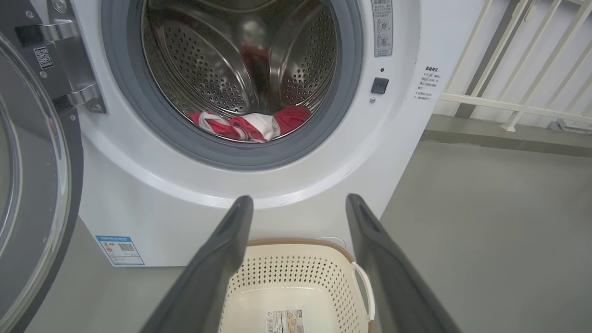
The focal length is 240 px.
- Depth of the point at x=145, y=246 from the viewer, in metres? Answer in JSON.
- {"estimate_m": 0.479}
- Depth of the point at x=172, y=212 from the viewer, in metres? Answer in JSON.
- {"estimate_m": 0.431}
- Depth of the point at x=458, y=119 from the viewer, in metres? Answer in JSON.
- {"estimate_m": 1.409}
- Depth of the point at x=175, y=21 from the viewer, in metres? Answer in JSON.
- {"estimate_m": 0.564}
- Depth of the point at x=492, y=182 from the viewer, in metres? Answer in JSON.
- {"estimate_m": 0.985}
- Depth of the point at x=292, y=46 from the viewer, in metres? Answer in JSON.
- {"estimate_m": 0.587}
